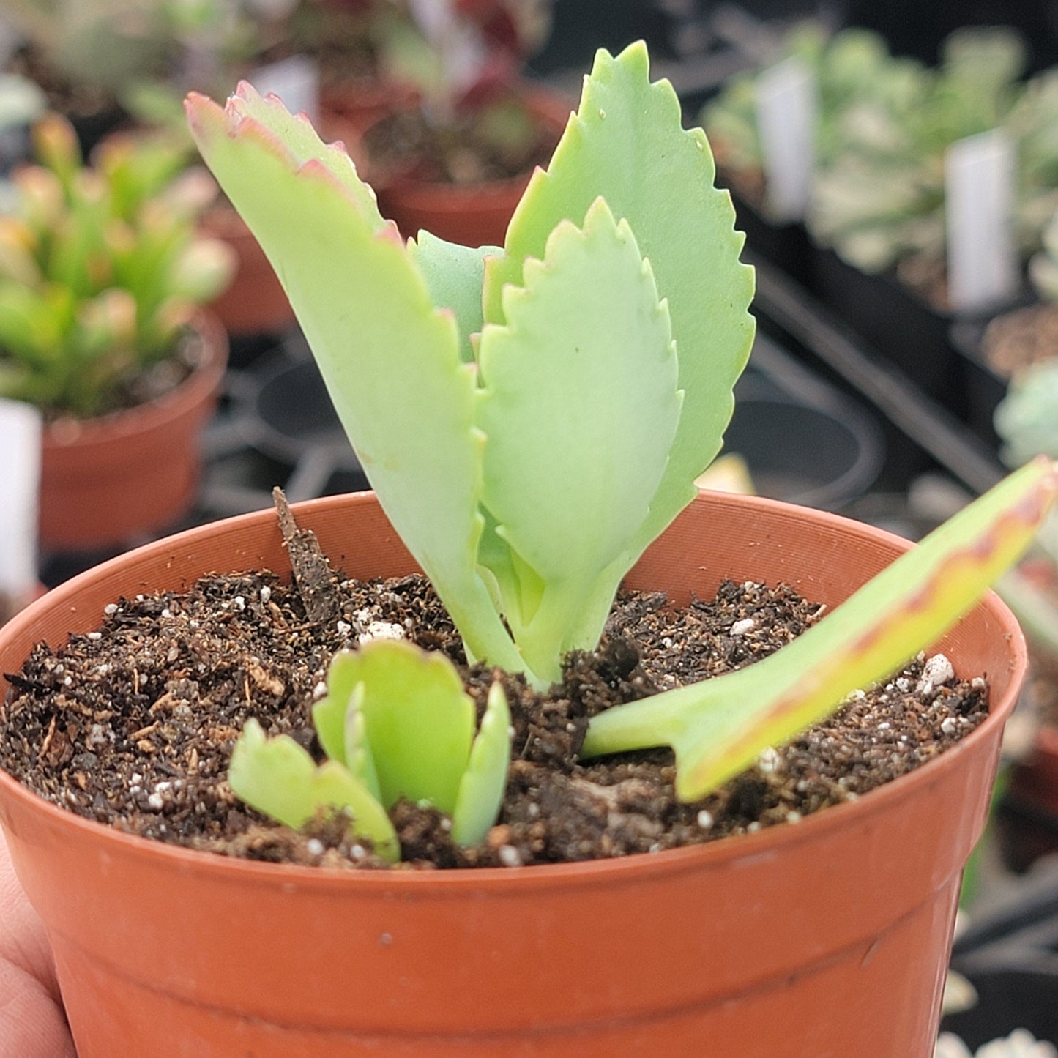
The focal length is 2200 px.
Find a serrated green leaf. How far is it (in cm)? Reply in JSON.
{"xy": [365, 339], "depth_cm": 21.2}
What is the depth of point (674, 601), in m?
0.254
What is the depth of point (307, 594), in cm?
24.6
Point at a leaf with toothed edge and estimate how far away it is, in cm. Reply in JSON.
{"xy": [675, 249], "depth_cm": 23.1}
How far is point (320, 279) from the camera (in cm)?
21.1
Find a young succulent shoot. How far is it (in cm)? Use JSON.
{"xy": [384, 749], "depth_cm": 21.4}
